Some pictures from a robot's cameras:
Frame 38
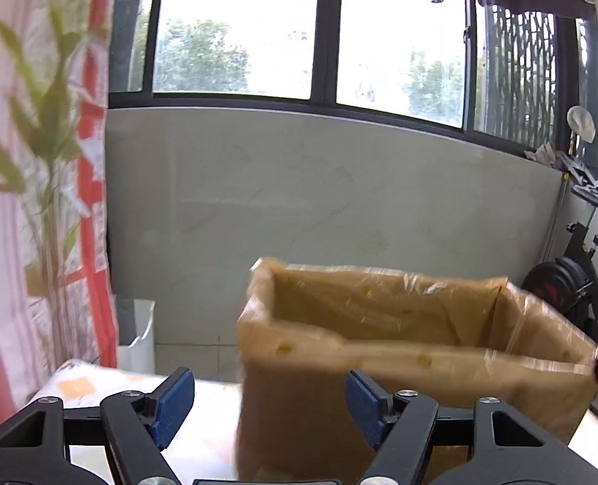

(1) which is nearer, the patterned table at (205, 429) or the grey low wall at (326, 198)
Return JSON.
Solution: {"estimate": "patterned table"}
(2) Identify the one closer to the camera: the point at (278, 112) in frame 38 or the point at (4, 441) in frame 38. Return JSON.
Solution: {"estimate": "point at (4, 441) in frame 38"}
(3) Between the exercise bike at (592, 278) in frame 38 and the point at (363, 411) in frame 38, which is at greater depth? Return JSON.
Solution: {"estimate": "exercise bike at (592, 278) in frame 38"}
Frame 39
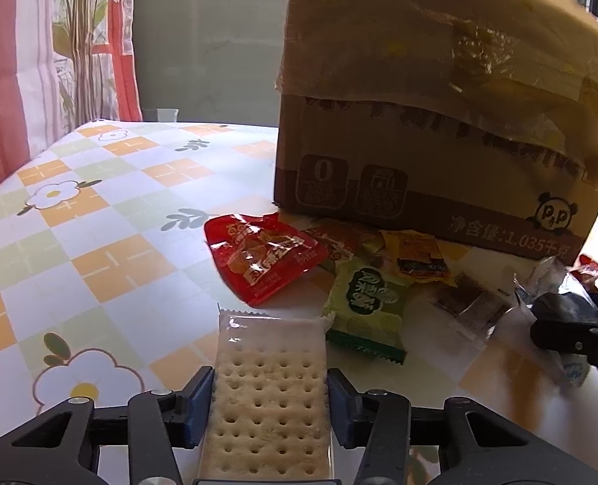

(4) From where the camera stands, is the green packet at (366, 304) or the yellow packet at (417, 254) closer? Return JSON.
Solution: {"estimate": "green packet"}
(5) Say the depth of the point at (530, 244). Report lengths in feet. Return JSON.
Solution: {"estimate_ft": 1.0}
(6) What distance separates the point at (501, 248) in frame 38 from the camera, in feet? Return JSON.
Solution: {"estimate_ft": 5.7}
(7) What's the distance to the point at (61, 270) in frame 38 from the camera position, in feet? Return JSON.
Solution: {"estimate_ft": 1.8}
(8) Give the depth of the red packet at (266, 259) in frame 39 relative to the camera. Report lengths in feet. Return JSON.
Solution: {"estimate_ft": 0.8}
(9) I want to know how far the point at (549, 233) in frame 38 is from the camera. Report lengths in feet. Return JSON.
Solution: {"estimate_ft": 5.8}
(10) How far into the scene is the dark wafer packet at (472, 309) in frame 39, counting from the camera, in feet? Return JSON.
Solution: {"estimate_ft": 0.8}
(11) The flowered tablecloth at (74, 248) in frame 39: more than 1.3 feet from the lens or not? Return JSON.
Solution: {"estimate": false}
